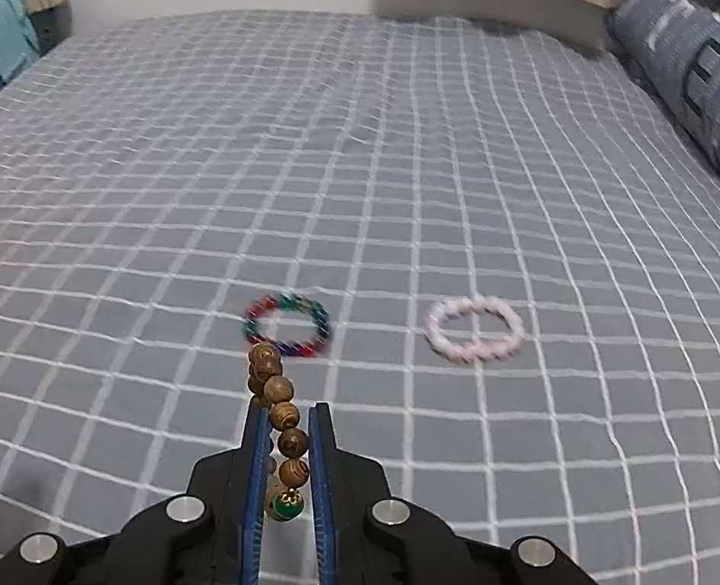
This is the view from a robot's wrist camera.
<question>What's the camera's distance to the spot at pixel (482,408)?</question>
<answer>Roughly 296 mm from the viewpoint.</answer>
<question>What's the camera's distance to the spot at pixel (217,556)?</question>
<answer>Roughly 64 mm from the viewpoint.</answer>
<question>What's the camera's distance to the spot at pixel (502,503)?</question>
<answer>Roughly 245 mm from the viewpoint.</answer>
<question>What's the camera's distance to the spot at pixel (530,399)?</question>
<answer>Roughly 303 mm from the viewpoint.</answer>
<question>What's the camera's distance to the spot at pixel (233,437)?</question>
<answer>Roughly 266 mm from the viewpoint.</answer>
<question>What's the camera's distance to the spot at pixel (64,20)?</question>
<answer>Roughly 980 mm from the viewpoint.</answer>
